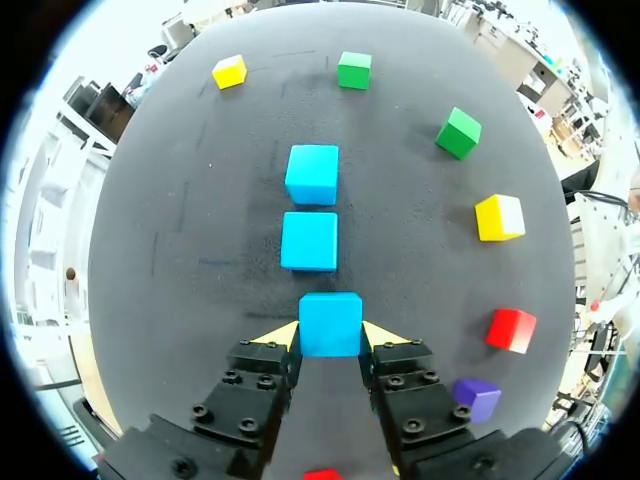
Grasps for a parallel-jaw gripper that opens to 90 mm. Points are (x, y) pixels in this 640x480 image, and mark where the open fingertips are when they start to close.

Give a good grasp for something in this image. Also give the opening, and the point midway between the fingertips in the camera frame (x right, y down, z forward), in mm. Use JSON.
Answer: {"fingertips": [[279, 179], [353, 185]], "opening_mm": 53, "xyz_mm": [-10, -44, 142]}

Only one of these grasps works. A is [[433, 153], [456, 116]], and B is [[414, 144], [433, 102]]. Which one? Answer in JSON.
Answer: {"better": "A", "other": "misses"}

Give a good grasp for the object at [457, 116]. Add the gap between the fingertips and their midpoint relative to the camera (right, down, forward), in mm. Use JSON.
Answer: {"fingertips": [[431, 122], [477, 155]], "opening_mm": 54, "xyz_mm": [115, -97, 150]}

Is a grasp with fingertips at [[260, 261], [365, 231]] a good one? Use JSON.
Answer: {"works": true}

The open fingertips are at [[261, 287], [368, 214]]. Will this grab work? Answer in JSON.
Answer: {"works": true}

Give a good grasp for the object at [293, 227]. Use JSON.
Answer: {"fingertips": [[273, 246], [353, 247]]}

